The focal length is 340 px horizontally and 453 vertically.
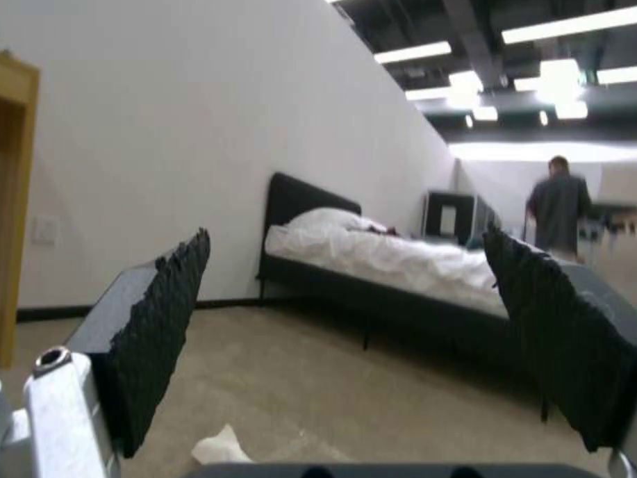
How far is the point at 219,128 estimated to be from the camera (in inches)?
90.23

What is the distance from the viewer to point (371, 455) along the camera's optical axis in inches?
41.19

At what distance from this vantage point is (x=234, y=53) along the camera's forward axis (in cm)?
233.3

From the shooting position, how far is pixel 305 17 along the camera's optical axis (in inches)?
114.08

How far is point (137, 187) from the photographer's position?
6.210 feet

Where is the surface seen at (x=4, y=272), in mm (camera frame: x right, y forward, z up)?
(-1089, 1175, -87)

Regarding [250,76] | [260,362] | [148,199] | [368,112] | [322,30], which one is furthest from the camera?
[368,112]

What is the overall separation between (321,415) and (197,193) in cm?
143.3

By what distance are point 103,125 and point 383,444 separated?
1737 millimetres

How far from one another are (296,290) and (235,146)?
0.890 m

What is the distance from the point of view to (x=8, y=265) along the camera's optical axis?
1158 millimetres

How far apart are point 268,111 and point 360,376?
5.499 ft

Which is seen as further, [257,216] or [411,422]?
[257,216]

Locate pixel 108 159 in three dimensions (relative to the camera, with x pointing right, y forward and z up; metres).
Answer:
(-1.097, 1.764, 0.311)

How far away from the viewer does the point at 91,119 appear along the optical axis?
169.0cm

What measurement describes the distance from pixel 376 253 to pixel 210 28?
4.934 ft

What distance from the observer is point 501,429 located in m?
1.369

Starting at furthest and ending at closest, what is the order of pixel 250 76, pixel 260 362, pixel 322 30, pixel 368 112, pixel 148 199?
1. pixel 368 112
2. pixel 322 30
3. pixel 250 76
4. pixel 148 199
5. pixel 260 362

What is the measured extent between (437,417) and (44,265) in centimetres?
183.9

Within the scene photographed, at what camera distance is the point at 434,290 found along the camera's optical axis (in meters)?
1.870

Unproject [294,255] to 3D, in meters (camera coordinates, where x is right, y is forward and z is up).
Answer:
(-0.178, 2.473, -0.089)

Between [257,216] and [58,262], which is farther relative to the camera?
[257,216]

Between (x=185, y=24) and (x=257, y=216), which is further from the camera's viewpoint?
(x=257, y=216)
